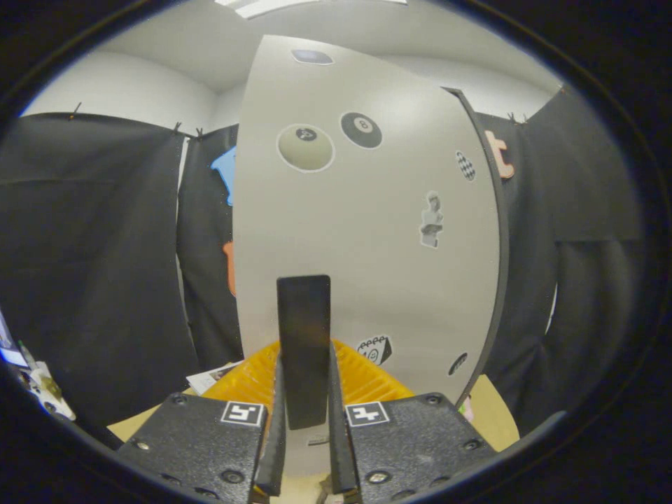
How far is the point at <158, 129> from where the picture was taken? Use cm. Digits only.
69.1

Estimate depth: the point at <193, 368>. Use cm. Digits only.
87.0

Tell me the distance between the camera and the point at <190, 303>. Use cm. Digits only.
89.6

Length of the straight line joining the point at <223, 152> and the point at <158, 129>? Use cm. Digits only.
43.2

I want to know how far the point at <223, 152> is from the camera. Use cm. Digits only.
87.4

